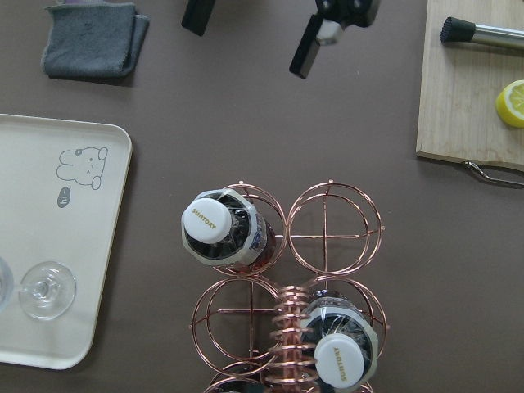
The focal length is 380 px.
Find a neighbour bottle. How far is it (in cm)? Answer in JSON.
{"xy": [224, 229], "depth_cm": 27.4}
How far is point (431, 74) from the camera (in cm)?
52.3
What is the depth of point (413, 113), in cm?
51.6
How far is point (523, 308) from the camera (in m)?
0.452
